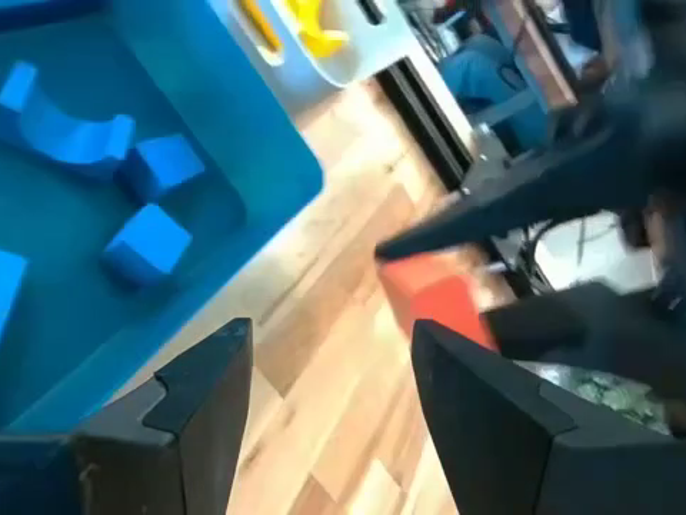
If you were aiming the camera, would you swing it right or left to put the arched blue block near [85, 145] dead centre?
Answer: left
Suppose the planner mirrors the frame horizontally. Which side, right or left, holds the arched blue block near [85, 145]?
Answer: right
